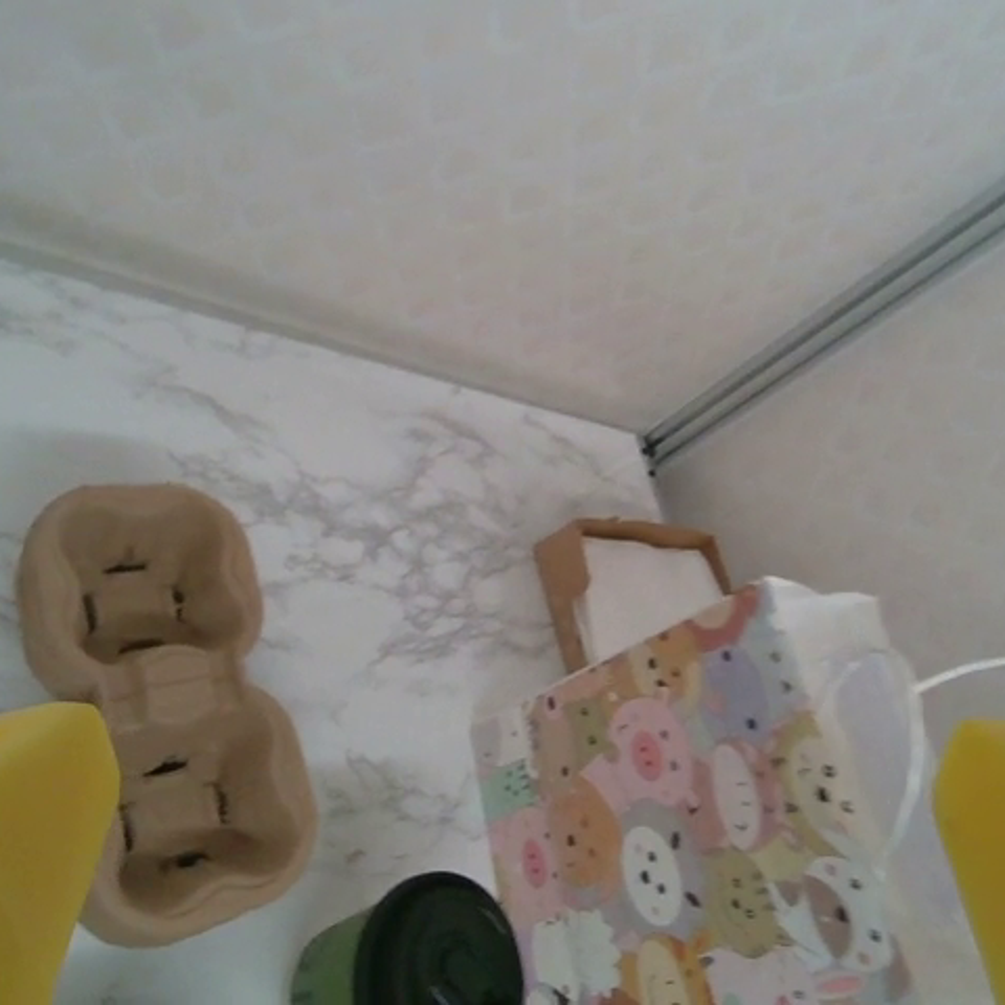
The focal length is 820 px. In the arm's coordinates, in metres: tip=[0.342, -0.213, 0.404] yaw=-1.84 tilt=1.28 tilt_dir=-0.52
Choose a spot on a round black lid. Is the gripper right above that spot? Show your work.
Round black lid: pixel (440, 947)
Going straight down, the gripper lands: left of the image
Offset right in the image ≈ 0.173 m
Offset up in the image ≈ 0.033 m
Image right, in the arm's axes = (cos(yaw), sin(yaw)) = (cos(-1.84), sin(-1.84)) = (-0.266, -0.964)
Image up, in the arm's axes = (-sin(yaw), cos(yaw)) = (0.964, -0.266)
Move = offset right × image right + offset up × image up = 0.173 × (-0.266, -0.964) + 0.033 × (0.964, -0.266) = (-0.014, -0.176) m
Goal = tip + move = (0.342, -0.213) + (-0.014, -0.176) = (0.328, -0.389) m
Length of the move = √((-0.014)² + (-0.176)²) = 0.177 m
Lined up (within 0.02 m)? 0.177 ≥ 0.02, so no
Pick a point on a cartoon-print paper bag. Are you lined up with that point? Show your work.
Cartoon-print paper bag: pixel (668, 807)
Going straight down, the gripper lands: left of the image
Offset right in the image ≈ 0.290 m
Offset up in the image ≈ 0.111 m
Image right, in the arm's axes = (cos(yaw), sin(yaw)) = (cos(-1.84), sin(-1.84)) = (-0.266, -0.964)
Image up, in the arm's axes = (-sin(yaw), cos(yaw)) = (0.964, -0.266)
Move = offset right × image right + offset up × image up = 0.290 × (-0.266, -0.964) + 0.111 × (0.964, -0.266) = (0.030, -0.309) m
Goal = tip + move = (0.342, -0.213) + (0.030, -0.309) = (0.372, -0.522) m
Length of the move = √(0.030² + (-0.309)²) = 0.310 m
Lined up (within 0.02 m)? 0.310 ≥ 0.02, so no
